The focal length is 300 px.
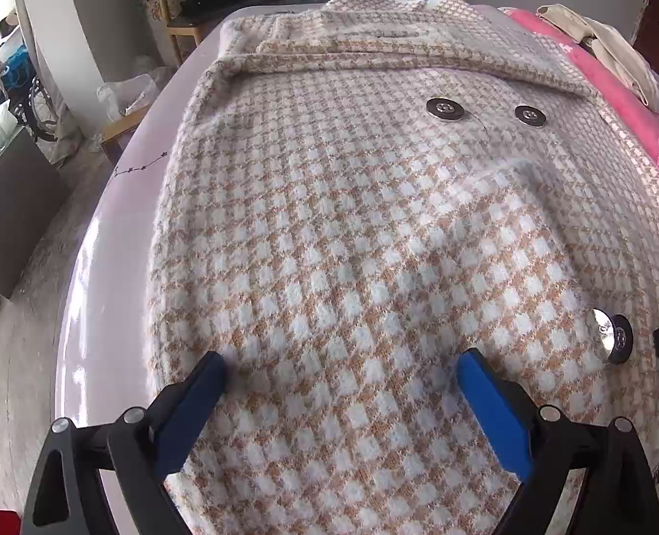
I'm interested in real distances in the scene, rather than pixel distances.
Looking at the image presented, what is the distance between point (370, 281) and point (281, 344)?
0.138 ft

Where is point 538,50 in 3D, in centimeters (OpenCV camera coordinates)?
(28.9, -31.0, 25.8)

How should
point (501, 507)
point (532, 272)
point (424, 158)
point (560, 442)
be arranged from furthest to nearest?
point (424, 158) > point (532, 272) > point (501, 507) > point (560, 442)

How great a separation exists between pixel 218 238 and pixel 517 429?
14.0cm

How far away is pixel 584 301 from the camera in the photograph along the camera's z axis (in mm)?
88

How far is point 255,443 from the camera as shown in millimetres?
96

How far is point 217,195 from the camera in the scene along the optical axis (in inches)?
5.89

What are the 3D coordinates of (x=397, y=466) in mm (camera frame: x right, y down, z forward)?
(23, 69, 85)

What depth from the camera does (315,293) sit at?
11.5cm

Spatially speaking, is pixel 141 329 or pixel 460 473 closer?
pixel 460 473

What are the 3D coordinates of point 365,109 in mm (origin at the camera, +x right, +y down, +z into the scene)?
(24, -109, 186)

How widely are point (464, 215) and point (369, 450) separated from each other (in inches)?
3.99

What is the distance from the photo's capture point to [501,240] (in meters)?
0.113

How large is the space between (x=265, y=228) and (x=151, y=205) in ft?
0.294

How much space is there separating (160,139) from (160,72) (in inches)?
53.20

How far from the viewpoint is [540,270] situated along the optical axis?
101mm

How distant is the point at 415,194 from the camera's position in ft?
0.453

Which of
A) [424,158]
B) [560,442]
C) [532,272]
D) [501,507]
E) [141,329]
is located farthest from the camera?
[424,158]

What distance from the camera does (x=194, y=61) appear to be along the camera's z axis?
26.6 cm

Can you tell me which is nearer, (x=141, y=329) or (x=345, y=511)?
(x=345, y=511)

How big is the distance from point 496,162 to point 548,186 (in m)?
0.043

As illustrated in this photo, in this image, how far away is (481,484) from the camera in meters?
0.077

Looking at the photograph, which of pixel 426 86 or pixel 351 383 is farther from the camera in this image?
pixel 426 86
